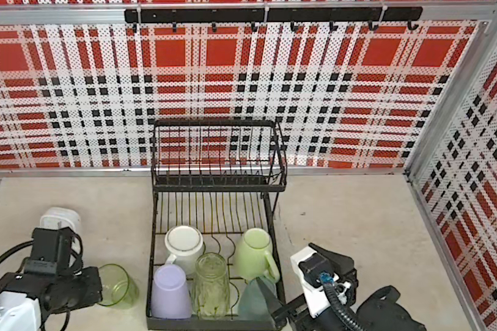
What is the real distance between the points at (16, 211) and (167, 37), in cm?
57.6
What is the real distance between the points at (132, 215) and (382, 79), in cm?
69.3
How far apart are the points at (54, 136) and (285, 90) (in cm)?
61.5
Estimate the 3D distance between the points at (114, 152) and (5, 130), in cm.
28.8
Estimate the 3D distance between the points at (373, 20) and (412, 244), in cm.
52.2
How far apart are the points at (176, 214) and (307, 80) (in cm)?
45.1
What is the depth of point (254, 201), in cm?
113.3
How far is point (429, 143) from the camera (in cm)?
116.8
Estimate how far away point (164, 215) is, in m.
1.108
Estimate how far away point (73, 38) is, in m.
0.974
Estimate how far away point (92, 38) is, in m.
0.981
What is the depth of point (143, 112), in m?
1.147
